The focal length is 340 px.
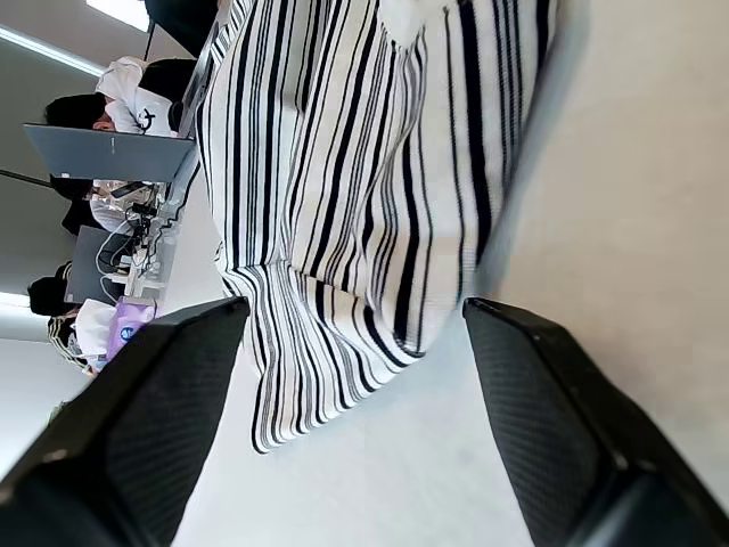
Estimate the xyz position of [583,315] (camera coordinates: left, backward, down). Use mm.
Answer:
(-56, -89, 6)

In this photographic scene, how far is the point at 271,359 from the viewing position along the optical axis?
21.5cm

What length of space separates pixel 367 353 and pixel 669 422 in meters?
0.084

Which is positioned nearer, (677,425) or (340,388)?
(677,425)

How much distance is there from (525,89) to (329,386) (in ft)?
0.432

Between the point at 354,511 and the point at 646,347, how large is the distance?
4.60 inches

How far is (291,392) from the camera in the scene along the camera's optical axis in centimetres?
18.7

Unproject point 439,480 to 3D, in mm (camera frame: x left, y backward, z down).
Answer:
(-23, -110, 60)

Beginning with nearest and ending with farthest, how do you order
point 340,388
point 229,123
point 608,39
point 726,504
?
point 726,504
point 608,39
point 340,388
point 229,123

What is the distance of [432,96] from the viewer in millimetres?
110

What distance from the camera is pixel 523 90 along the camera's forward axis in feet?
0.334

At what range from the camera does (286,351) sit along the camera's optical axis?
0.650 ft

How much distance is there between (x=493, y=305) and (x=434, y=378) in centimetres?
4.1

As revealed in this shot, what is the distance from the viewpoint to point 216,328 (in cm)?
8.3

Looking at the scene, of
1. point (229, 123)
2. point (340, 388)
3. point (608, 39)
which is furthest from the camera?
point (229, 123)

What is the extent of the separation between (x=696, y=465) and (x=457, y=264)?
69 millimetres

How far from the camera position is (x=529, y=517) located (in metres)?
0.067

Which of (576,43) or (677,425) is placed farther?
(576,43)

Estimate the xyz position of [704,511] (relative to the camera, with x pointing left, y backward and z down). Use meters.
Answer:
(-0.040, -0.040, 0.026)

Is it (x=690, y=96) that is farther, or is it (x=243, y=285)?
(x=243, y=285)

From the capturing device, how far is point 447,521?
4.18 inches

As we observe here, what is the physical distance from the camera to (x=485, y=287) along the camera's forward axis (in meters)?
0.108

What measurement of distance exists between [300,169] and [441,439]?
6.32 inches
